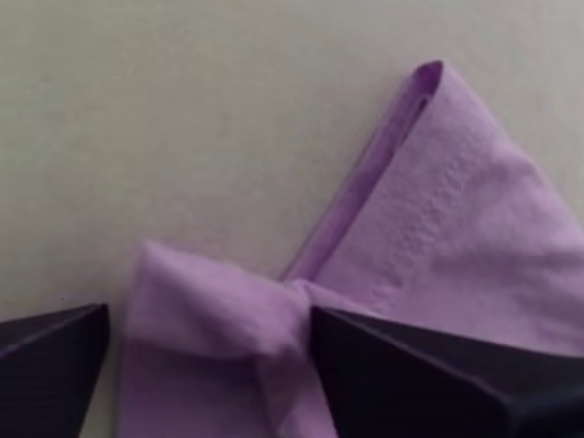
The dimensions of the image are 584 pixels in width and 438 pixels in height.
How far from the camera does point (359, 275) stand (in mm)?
131

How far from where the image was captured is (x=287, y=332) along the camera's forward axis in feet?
0.36

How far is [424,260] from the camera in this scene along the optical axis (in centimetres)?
13.6

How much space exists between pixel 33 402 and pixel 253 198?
7.9 cm

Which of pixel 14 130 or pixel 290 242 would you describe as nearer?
pixel 14 130

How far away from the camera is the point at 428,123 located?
0.13 m

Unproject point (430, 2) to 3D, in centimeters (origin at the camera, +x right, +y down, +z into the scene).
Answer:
(5.3, -7.6, 15.5)

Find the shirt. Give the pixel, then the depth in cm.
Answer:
(474, 228), 14.0 cm

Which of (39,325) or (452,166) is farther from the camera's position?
(452,166)

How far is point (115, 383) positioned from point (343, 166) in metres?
0.09

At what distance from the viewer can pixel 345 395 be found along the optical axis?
91 millimetres

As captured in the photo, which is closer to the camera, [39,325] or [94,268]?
[39,325]

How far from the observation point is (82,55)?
0.11 meters

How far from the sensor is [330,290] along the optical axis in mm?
129

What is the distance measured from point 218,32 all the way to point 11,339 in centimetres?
9.9

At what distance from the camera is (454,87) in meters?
0.14

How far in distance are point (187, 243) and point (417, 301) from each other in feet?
0.23

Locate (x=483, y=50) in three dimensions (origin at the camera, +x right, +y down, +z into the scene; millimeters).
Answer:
(75, -61, 162)
